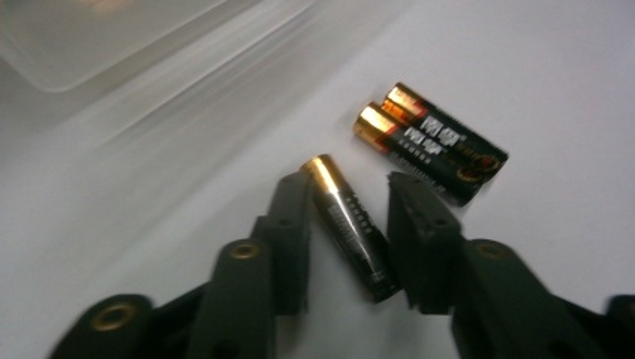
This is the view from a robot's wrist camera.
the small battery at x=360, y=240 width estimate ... 0.012 m
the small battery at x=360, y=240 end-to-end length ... 0.047 m
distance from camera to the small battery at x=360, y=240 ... 0.092 m
